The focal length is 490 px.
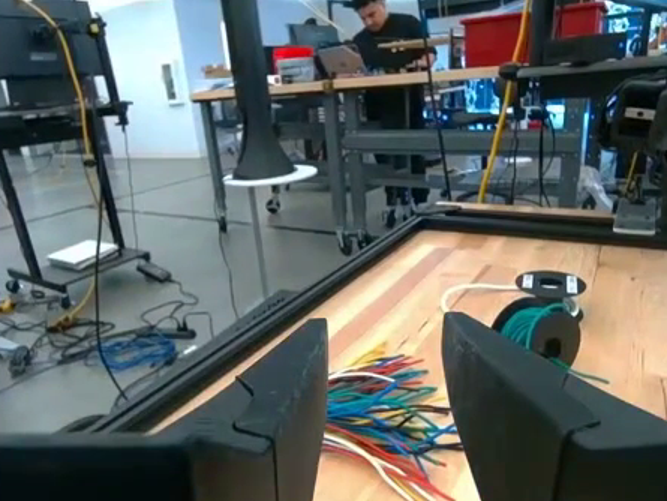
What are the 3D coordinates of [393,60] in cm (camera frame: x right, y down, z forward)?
(31.2, -98.6, 253.0)

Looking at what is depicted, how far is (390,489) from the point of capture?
11.83 inches

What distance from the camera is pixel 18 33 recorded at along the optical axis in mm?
2281

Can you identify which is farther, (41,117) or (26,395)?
(41,117)

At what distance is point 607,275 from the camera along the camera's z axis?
1.894 ft

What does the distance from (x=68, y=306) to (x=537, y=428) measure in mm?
2826

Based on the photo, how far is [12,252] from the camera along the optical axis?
336.8 centimetres

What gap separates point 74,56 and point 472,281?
250.9 cm

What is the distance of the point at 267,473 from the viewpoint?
61mm

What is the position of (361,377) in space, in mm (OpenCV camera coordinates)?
(23, 104, 398)

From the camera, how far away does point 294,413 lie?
73 mm

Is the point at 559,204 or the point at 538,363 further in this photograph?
the point at 559,204

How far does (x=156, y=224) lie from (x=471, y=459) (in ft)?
13.662

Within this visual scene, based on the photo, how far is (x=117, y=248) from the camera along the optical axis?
2.898 m

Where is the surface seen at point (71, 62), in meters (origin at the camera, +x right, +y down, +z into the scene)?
(-1.254, -0.899, 2.335)

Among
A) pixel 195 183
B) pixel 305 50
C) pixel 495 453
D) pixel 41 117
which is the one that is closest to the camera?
pixel 495 453

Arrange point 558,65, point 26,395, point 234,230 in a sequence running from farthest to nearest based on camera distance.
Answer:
point 234,230 > point 26,395 > point 558,65

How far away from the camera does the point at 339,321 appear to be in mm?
524

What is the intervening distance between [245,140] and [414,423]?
5.974 ft

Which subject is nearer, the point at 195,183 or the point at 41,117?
the point at 41,117

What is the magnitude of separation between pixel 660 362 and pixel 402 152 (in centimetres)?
224.9

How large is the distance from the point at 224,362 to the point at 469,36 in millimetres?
2006

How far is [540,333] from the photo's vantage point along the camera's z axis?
0.364 metres
